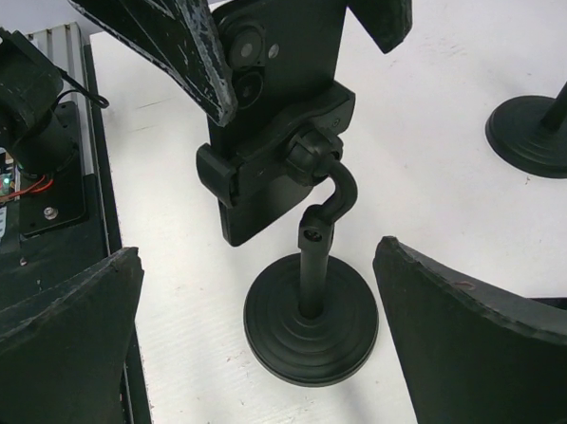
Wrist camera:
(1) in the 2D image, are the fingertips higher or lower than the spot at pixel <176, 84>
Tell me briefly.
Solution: In the 2D image, the fingertips appear lower than the spot at pixel <176, 84>.
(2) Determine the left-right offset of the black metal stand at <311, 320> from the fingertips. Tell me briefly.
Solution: Close to 4.2 cm to the right.
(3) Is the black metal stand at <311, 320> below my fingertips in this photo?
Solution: Yes.
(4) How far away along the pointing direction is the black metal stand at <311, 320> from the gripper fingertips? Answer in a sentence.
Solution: That'd be 5.6 cm.
